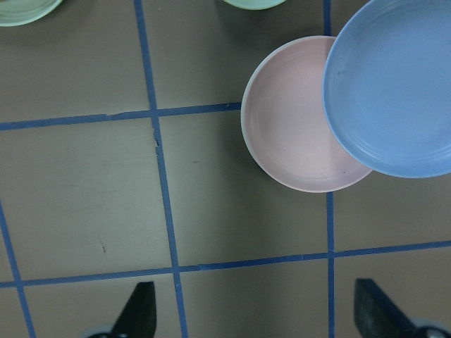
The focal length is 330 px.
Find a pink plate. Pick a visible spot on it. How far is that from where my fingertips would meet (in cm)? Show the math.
Where the fingertips would meet: at (252, 287), depth ≈ 16.0 cm
Pink plate: at (290, 140), depth ≈ 45.9 cm
Ahead = object depth - fingertip depth = 45.9 - 16.0 = 29.9 cm
Right of the fingertips ≈ 7.7 cm
Down from the fingertips ≈ -9.9 cm
Distance = sqrt(ahead^2 + right^2 + down^2) = sqrt(29.9^2 + 7.7^2 + (-9.9)^2) = 32.4 cm
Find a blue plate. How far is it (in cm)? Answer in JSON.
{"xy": [387, 81], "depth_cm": 38.7}
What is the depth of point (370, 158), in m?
0.406
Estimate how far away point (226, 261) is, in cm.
50.5
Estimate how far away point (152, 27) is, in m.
0.424
